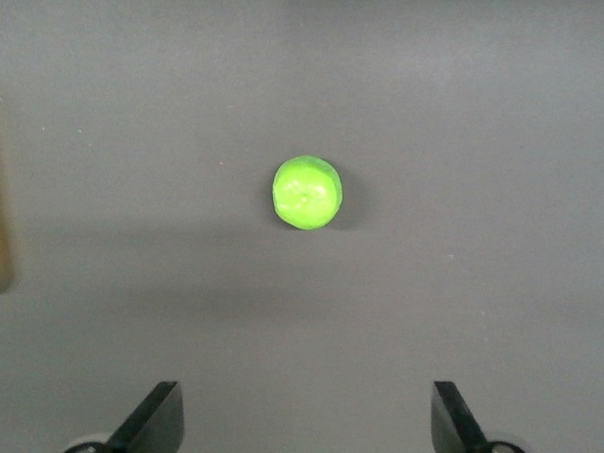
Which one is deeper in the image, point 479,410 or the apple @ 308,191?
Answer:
point 479,410
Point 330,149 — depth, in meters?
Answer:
~0.495 m
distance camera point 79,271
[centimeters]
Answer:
~55.7 cm
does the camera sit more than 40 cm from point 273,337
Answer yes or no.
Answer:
yes
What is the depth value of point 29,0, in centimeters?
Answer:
~48.6 cm
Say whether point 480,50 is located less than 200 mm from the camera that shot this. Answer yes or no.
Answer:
no
